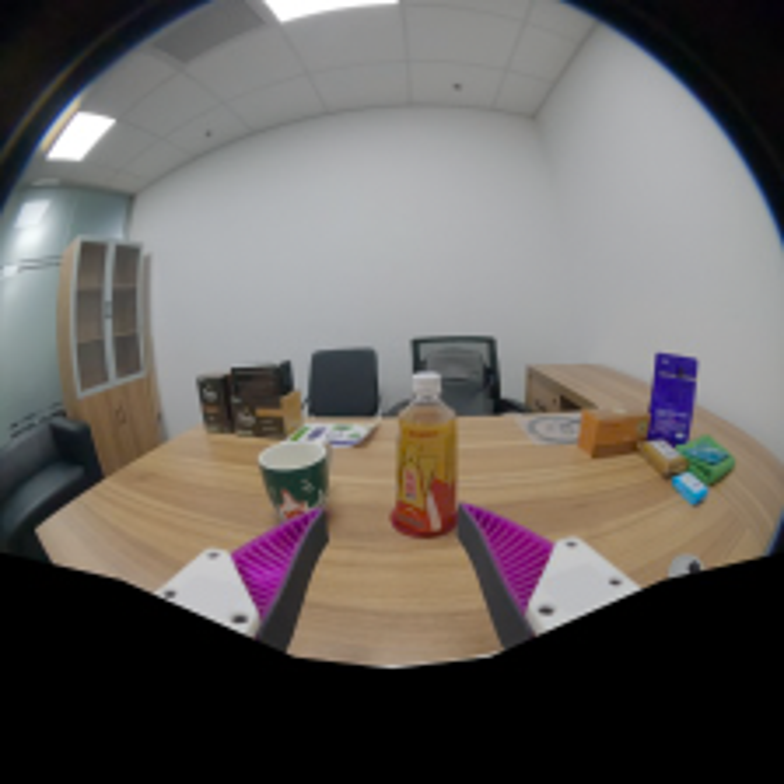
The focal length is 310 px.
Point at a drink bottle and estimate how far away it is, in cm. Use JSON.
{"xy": [425, 460], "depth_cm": 31.9}
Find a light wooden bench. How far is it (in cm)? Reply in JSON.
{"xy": [386, 596], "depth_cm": 24.5}
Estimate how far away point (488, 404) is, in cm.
130.8
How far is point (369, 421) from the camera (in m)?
0.761
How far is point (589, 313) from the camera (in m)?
1.552
